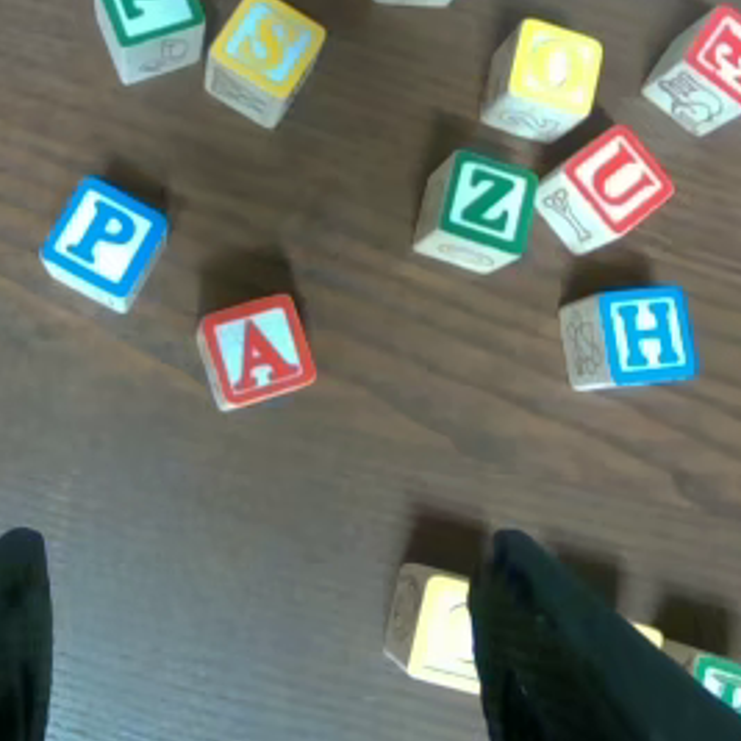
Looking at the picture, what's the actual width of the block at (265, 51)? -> Around 1.2 in.
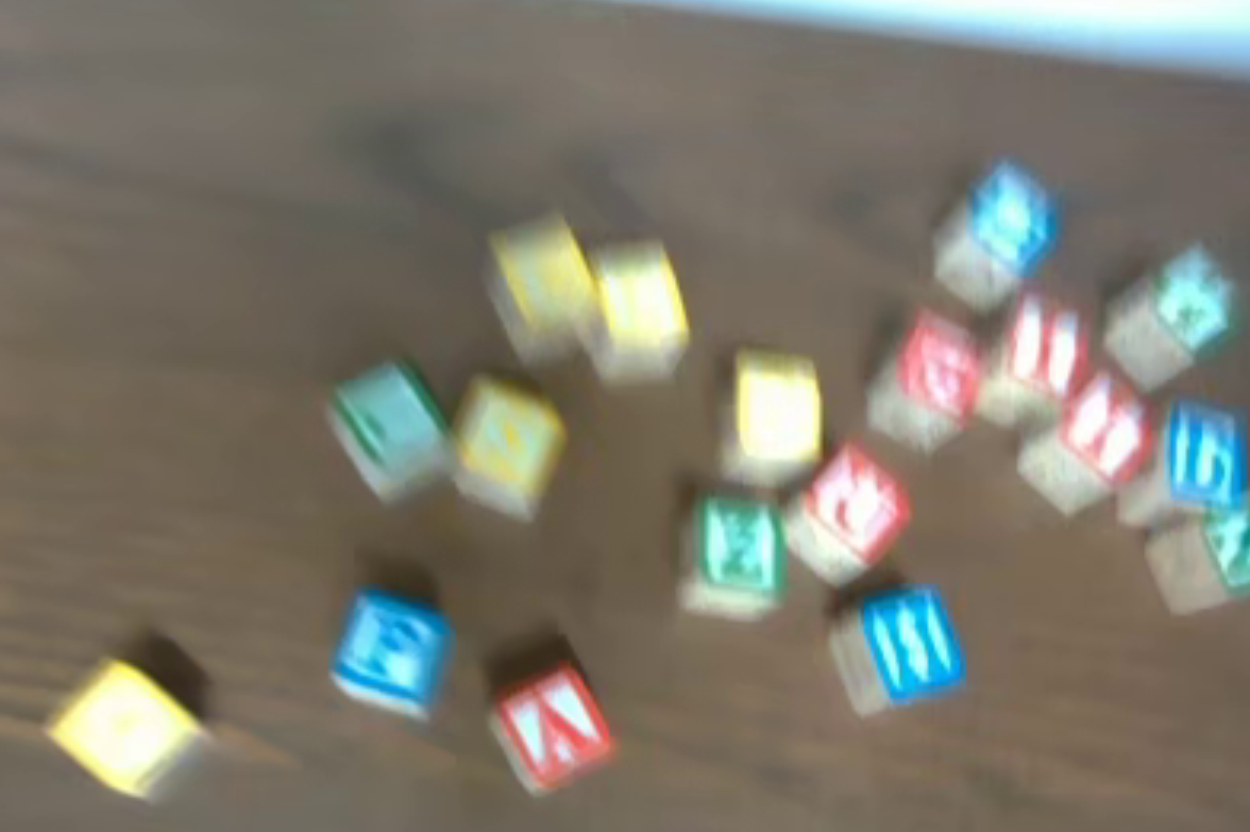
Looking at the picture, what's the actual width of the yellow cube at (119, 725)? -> Around 1.4 in.
